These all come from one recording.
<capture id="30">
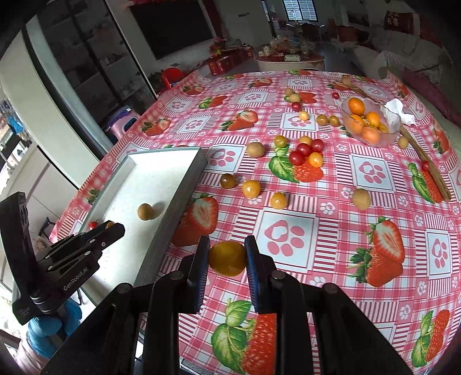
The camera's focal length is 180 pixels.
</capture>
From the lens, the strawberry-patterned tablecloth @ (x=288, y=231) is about 0.195 m away.
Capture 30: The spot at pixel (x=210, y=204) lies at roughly 0.251 m from the camera.
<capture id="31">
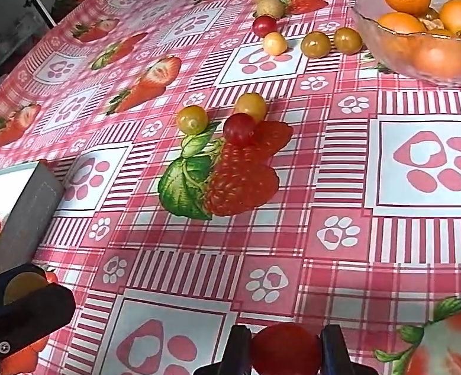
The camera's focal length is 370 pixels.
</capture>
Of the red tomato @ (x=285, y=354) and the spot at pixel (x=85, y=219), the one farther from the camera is the spot at pixel (x=85, y=219).
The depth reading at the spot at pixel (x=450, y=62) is 0.165 m.
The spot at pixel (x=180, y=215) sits 0.209 m from the camera.
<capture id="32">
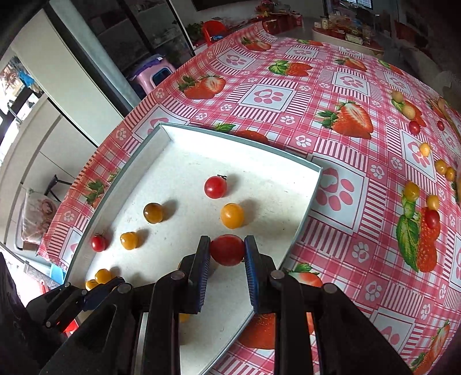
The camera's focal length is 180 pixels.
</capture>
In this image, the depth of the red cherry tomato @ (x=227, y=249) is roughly 0.111 m.
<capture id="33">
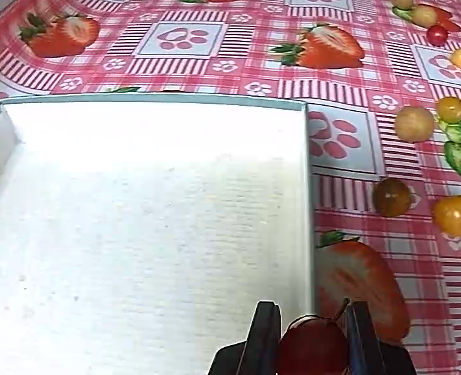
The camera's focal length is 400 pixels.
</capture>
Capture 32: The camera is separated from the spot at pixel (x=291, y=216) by 0.148 m.
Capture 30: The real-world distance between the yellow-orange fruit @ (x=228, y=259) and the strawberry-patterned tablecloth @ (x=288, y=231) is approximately 0.118 m.
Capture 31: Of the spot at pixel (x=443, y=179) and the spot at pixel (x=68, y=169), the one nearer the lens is the spot at pixel (x=443, y=179).
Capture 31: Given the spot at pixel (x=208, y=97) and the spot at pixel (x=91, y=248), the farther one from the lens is the spot at pixel (x=208, y=97).
